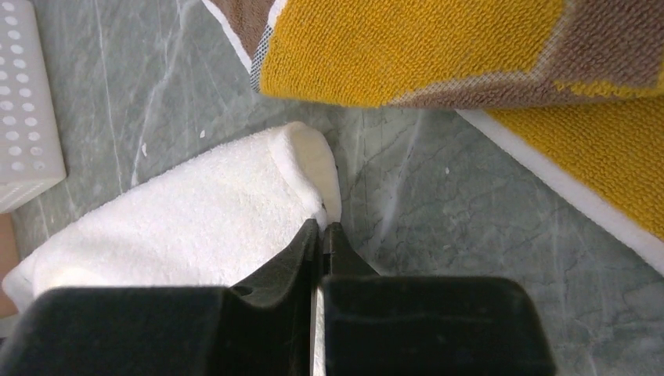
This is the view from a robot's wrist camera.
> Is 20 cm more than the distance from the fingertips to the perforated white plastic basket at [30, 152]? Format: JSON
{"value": false}
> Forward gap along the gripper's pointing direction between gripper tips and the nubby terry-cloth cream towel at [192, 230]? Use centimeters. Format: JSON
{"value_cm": 2.9}
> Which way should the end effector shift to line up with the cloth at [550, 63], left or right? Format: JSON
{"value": "right"}
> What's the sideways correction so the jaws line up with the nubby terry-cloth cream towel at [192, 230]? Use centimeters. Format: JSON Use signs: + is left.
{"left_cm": 8.2}
